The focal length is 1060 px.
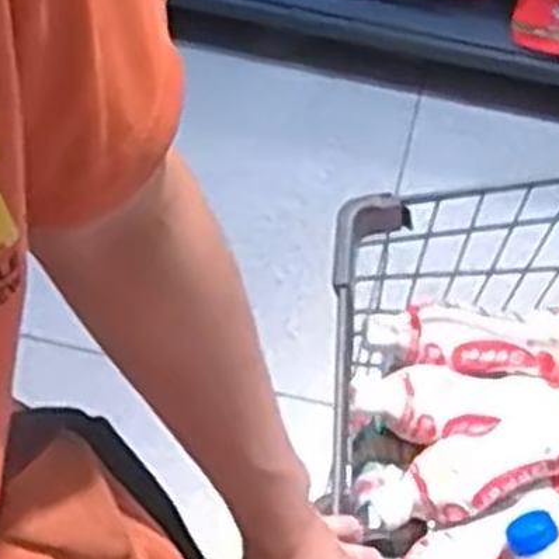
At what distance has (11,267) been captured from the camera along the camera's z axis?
359mm

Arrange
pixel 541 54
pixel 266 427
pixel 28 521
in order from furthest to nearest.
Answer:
1. pixel 541 54
2. pixel 266 427
3. pixel 28 521

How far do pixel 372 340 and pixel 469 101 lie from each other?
0.895 meters

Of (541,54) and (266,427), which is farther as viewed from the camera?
(541,54)

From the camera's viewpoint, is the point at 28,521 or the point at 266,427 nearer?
the point at 28,521

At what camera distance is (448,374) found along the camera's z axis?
0.897 meters

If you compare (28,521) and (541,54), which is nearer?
(28,521)

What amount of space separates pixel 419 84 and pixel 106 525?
139.6 centimetres

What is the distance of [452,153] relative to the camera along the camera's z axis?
1.717 meters

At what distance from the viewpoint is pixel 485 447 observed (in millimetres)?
875

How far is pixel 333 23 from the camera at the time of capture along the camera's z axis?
175.4cm

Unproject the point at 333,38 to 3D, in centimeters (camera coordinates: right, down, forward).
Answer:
(9.2, -41.0, 178.0)

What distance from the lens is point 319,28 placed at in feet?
5.816

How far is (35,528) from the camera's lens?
18.19 inches

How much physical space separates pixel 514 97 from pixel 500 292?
2.841ft

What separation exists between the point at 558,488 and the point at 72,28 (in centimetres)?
64.8

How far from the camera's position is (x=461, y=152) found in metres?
1.704

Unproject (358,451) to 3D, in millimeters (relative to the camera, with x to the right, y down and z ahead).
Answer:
(69, 147, 920)

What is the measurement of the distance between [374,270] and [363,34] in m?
0.930

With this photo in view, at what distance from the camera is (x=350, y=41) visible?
1.773m

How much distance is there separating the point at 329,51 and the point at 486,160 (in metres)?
0.340

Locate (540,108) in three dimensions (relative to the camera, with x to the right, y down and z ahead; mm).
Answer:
(428, -280, 1699)

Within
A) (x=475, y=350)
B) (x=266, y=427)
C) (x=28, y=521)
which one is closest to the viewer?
(x=28, y=521)
